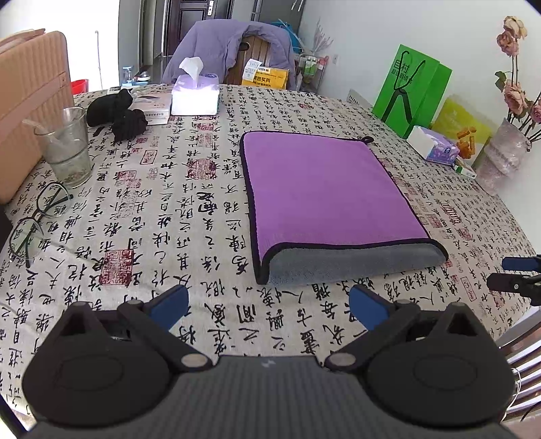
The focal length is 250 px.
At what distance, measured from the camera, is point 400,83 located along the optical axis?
607mm

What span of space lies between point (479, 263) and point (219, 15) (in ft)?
16.480

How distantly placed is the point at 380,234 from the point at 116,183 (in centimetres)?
40.3

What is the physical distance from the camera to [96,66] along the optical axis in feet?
6.085

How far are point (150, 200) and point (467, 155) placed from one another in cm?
94.7

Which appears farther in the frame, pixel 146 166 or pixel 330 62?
pixel 330 62

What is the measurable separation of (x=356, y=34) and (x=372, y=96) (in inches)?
22.86

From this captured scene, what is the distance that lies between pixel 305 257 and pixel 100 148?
1.347 feet

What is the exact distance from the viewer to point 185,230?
0.979 ft

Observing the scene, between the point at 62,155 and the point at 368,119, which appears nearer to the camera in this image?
the point at 62,155

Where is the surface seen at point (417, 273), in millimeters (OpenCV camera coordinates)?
(216, 70, 316)

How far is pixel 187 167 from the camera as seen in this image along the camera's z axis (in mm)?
377

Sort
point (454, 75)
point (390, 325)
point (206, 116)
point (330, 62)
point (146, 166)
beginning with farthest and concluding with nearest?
point (330, 62) > point (454, 75) > point (206, 116) > point (146, 166) > point (390, 325)

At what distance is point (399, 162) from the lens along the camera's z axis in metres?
0.534

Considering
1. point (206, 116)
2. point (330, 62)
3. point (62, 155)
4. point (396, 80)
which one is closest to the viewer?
point (62, 155)

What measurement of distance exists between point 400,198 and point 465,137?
0.558 meters

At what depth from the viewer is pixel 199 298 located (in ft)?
0.803

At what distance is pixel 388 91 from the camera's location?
0.662 meters

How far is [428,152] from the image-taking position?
0.568 m

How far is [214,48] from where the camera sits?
0.872m

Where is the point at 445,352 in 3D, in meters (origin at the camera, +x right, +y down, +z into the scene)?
(0.050, 0.036, 0.051)

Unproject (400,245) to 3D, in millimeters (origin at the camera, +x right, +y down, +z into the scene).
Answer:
(190, 29, 327)
